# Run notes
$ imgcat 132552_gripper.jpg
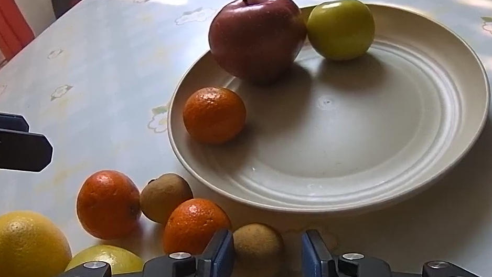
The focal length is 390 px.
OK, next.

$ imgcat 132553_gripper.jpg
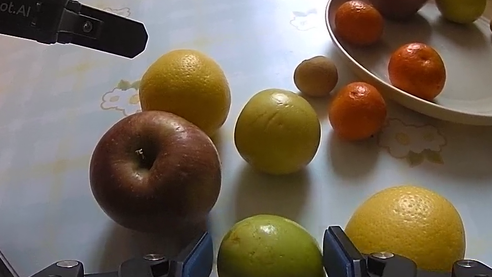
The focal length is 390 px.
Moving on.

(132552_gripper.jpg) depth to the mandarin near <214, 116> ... 23 cm
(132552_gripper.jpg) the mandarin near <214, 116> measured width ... 4 cm
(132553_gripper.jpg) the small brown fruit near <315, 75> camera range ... 26 cm
